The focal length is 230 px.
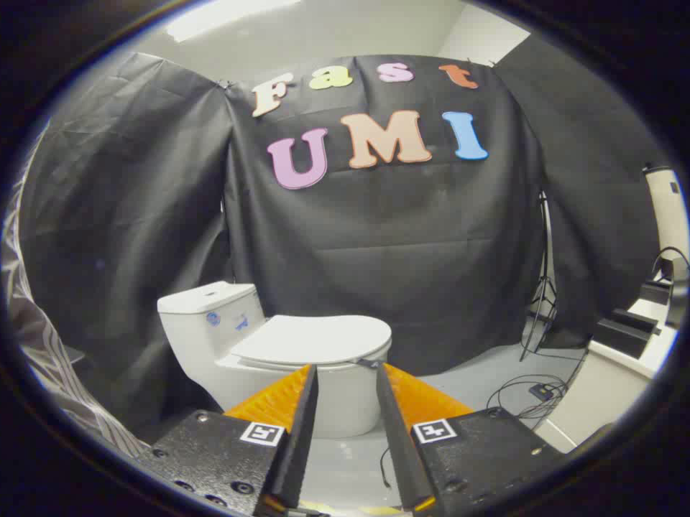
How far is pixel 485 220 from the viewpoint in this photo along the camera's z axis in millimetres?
783

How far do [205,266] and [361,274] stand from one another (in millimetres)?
676

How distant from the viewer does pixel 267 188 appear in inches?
35.51

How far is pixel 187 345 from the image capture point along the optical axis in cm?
52.8

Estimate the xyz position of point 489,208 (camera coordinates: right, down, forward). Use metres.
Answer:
(0.566, -0.231, 0.767)

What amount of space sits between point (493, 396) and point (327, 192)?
1291mm

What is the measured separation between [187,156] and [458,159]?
1.160 meters

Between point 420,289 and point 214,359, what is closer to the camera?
point 214,359

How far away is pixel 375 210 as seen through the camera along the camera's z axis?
33.61 inches

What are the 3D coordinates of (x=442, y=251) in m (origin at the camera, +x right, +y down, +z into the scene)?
(0.374, -0.032, 0.837)

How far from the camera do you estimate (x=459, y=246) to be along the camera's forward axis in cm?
82.4

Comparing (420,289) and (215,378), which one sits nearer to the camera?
(215,378)

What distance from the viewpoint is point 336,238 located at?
88.6 centimetres

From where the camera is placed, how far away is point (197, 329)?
0.518 metres

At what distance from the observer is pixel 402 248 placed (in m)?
0.858

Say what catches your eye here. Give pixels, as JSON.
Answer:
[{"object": "floor", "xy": [483, 373]}, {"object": "stand", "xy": [545, 294]}, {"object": "toilet", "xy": [320, 339]}]

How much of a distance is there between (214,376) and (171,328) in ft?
0.700

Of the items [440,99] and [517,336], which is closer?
[440,99]
